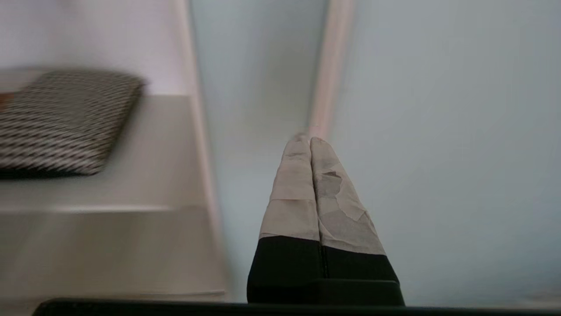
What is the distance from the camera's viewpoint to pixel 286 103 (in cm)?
40.3

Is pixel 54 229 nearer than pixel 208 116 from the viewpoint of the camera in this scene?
No

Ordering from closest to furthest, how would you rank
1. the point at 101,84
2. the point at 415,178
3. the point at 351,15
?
1. the point at 351,15
2. the point at 415,178
3. the point at 101,84

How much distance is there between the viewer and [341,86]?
1.208 ft

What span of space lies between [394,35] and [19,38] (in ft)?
3.29

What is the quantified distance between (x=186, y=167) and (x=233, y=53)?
0.43 metres

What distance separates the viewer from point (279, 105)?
1.328ft

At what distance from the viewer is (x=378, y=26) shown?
1.059 ft

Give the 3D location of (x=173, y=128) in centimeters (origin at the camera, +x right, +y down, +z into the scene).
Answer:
(-31.9, -9.0, 82.2)

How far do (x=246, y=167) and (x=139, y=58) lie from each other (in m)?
0.61

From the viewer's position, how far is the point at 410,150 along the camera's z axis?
465 mm

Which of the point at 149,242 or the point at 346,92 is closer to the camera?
the point at 346,92

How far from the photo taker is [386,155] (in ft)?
1.53

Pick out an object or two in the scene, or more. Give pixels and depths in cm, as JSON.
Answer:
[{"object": "door", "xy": [438, 132], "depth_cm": 44.1}, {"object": "pillow", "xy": [62, 122], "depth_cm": 62.4}]

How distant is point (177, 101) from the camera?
92.3 centimetres

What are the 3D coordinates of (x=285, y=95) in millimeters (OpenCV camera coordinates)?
(4, -88, 393)

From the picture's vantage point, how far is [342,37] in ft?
1.06

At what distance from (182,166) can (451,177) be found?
59.4 centimetres
